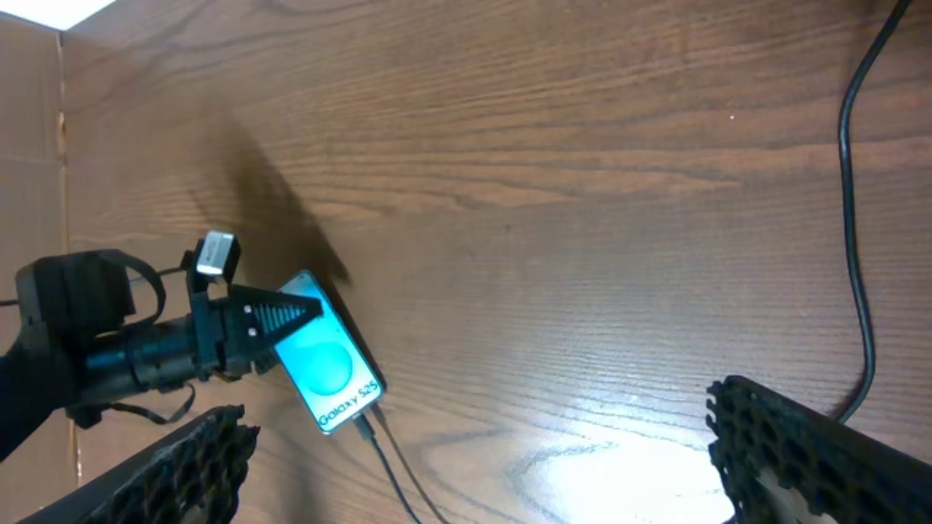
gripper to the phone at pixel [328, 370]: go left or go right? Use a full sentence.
To line up with the phone at pixel [328, 370], the gripper must shift left.
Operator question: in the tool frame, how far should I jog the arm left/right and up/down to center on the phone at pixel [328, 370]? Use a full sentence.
The alignment correction needed for the phone at pixel [328, 370] in the gripper frame is 0.126m left and 0.204m down.
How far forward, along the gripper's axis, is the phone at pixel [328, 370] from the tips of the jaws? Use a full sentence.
Moving straight along its axis, the tool tip reaches the level of the phone at pixel [328, 370] after 0.283m.
